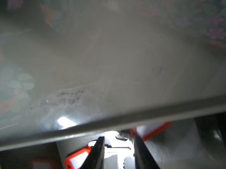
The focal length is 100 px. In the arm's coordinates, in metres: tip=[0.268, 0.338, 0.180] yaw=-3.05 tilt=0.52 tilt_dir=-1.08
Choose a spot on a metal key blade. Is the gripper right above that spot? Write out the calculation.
Metal key blade: at (121, 164)
Going straight down, the gripper lands at: (120, 133)
Offset right in the picture ≈ 0.001 m
Offset up in the picture ≈ -0.033 m
Picture right, in the arm's axes = (cos(yaw), sin(yaw)) = (cos(-3.05), sin(-3.05)) = (-0.996, -0.091)
Picture up, in the arm's axes = (-sin(yaw), cos(yaw)) = (0.091, -0.996)
Move = offset right · picture right + offset up · picture up = 0.001 · (-0.996, -0.091) + (-0.033) · (0.091, -0.996) = (-0.004, 0.033) m
Target = tip + move = (0.268, 0.338) + (-0.004, 0.033) = (0.264, 0.371) m
Distance to move = √((-0.004)² + 0.033²) = 0.033 m
Lined up (within 0.02 m)? 0.033 ≥ 0.02, so no
